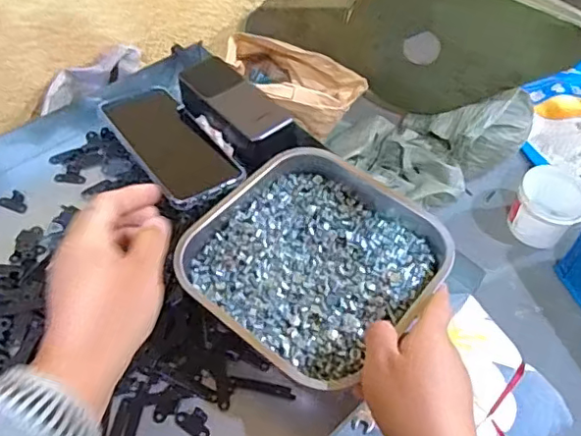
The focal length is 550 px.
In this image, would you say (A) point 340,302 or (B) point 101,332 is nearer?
(B) point 101,332

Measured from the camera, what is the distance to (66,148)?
0.57 m

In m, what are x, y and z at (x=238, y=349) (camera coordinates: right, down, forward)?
(-0.041, 0.104, 0.439)

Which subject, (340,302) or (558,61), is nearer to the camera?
(340,302)

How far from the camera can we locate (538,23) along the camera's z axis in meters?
1.30

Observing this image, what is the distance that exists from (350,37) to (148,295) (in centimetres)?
137.4

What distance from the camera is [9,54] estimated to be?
131.0cm

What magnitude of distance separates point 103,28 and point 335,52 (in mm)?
632

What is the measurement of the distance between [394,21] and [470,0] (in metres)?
0.21

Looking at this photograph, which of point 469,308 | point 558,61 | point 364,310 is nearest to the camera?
point 364,310

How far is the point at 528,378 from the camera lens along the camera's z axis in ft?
2.33

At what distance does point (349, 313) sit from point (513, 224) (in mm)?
1221

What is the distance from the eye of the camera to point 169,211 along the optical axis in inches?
19.66

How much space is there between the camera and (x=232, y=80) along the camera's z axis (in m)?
0.58

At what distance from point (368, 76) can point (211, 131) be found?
3.744ft

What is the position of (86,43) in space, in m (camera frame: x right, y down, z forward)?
(-0.513, -0.440, 1.417)

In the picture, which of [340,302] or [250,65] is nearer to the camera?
[340,302]

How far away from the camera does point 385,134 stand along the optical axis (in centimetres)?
152.4

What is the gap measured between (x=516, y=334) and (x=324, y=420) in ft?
3.67

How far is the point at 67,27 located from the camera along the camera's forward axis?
135.5 cm

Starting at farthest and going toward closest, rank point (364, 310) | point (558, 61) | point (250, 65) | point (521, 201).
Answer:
point (250, 65), point (521, 201), point (558, 61), point (364, 310)

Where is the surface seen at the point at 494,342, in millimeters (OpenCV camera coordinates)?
(278, 169, 735)

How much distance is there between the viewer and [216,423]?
0.41m
